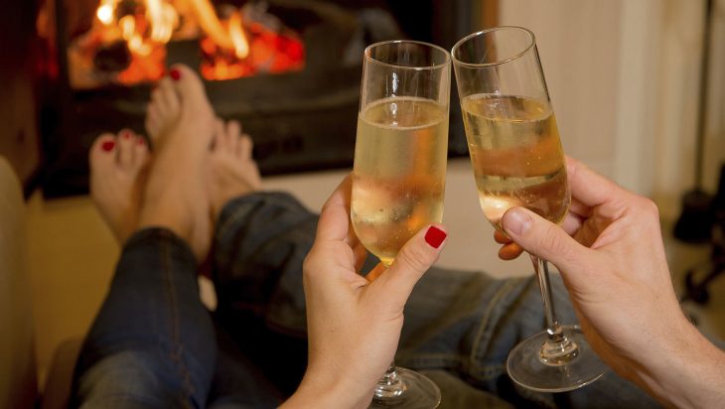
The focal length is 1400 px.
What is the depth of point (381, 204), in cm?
80.6
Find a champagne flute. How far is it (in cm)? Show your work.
Position in the image: (522, 182)
Edges: (490, 30), (561, 390)
Apparent size = √((561 - 490)² + (390 - 30)²) = 367 px
Physical size ≈ 21.4 cm
Distance from the camera = focal length · physical size / apparent size = 1400 · 21.4 / 367 = 81.6 cm
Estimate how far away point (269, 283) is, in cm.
110.2
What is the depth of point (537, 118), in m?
0.806
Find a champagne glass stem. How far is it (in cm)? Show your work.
Position in the image: (553, 329)
Edges: (537, 256), (561, 364)
Apparent size = √((561 - 537)² + (364 - 256)²) = 111 px
Physical size ≈ 7.2 cm
Distance from the camera = focal length · physical size / apparent size = 1400 · 7.2 / 111 = 90.8 cm
